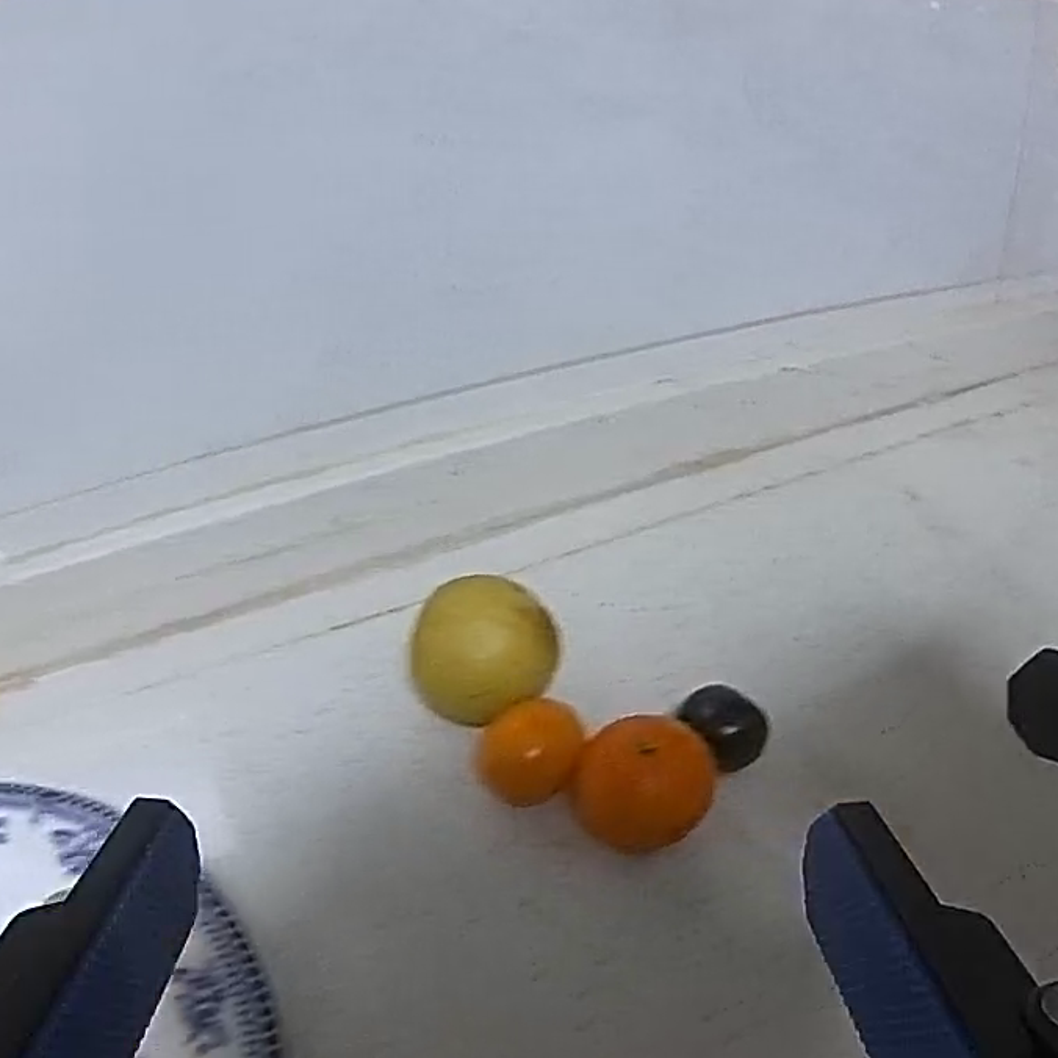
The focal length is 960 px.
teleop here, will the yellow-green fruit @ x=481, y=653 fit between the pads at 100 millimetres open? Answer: Yes.
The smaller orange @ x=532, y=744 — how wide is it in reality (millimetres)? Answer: 34 millimetres.
